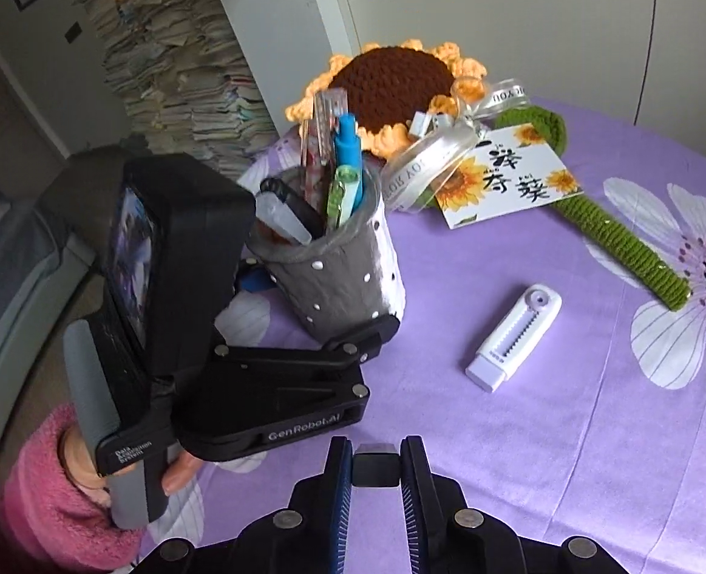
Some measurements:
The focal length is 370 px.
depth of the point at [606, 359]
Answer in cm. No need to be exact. ~19 cm
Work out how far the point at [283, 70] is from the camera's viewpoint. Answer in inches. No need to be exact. ~27 in
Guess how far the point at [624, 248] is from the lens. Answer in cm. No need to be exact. ~21 cm
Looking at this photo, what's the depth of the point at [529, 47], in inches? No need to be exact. ~19 in
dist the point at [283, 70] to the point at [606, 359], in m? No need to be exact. ~0.78 m
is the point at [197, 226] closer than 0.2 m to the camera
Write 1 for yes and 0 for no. 1
